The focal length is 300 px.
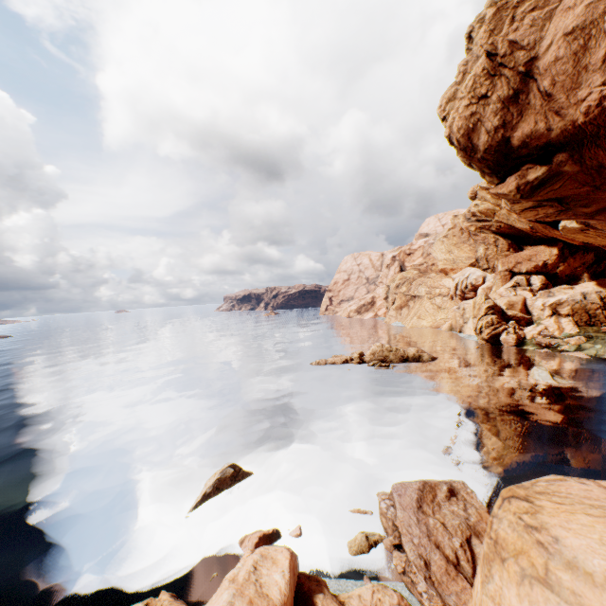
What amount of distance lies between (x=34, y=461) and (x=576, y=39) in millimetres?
45217

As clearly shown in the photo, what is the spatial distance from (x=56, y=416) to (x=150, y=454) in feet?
51.6

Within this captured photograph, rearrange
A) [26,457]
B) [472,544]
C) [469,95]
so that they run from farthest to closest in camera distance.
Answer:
[469,95], [26,457], [472,544]

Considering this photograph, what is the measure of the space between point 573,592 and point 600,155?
2893 cm

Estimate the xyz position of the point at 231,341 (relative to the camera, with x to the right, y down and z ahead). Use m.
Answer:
(-16.80, 9.01, 71.19)

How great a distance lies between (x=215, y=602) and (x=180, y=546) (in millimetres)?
11109

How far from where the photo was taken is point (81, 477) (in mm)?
18625

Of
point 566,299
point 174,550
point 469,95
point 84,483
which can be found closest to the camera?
point 174,550

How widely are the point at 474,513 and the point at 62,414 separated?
35379 millimetres

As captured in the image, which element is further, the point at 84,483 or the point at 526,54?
the point at 526,54

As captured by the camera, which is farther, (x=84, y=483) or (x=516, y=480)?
(x=84, y=483)

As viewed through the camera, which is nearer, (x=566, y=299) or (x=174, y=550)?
(x=174, y=550)

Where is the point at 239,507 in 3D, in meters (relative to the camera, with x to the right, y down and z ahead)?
(-3.18, 10.21, 15.09)

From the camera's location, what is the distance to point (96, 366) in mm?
51438

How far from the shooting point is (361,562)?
11672mm

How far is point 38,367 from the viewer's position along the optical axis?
176 ft

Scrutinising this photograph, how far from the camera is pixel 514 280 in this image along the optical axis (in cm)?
5503

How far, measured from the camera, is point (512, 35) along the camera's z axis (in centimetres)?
2244

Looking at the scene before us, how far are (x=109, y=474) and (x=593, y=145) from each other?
3850cm

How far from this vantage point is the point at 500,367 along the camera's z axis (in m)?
36.5

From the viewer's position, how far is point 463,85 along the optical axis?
28.6 m

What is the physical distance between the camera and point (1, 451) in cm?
2272

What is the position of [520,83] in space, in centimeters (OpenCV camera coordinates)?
(1646, -1661, 2295)
